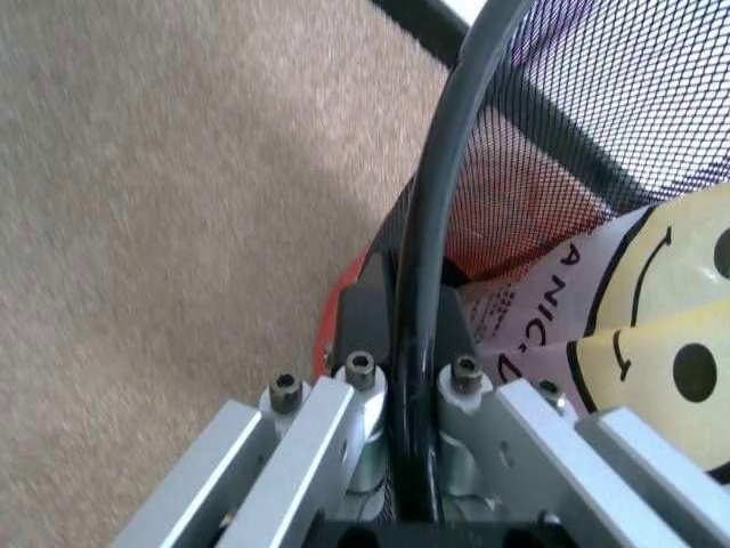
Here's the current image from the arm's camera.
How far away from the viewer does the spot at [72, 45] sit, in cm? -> I'd estimate 29.7 cm.
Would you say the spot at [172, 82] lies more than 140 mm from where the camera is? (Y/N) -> Y
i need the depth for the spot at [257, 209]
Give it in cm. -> Roughly 34.1 cm from the viewpoint.
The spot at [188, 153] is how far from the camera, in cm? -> Estimated at 32.3 cm.
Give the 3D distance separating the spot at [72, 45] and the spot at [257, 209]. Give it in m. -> Looks like 0.173 m.
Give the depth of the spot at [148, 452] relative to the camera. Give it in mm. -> 292 mm from the camera.
